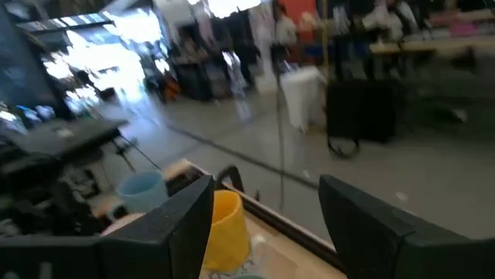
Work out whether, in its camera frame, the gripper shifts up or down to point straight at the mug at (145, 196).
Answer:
down
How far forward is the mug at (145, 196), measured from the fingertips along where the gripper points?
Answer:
approx. 30.0 cm
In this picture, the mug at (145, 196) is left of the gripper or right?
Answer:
left
